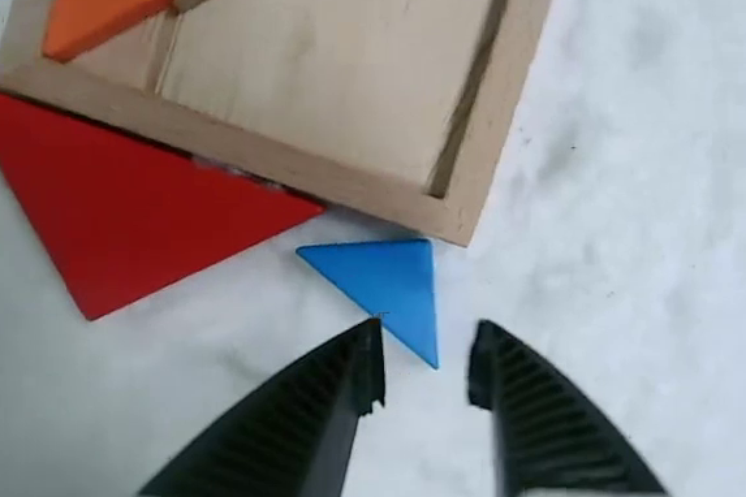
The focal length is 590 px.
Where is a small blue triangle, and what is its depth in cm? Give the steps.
Location: (389, 285)
Edge pixels: (364, 311), (426, 239)
Apparent span = √((426 - 364)² + (311 - 239)²) = 95 px
Real span ≈ 2.5 cm
Depth = focal length · real span / apparent span = 590 · 2.5 / 95 = 15.5 cm
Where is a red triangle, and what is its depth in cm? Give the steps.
Location: (120, 212)
Edge pixels: (97, 317), (156, 146)
Apparent span = √((156 - 97)² + (317 - 146)²) = 181 px
Real span ≈ 4.6 cm
Depth = focal length · real span / apparent span = 590 · 4.6 / 181 = 15.0 cm
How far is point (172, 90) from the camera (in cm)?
14.5
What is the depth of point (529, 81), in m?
0.149
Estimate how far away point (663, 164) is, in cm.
15.3
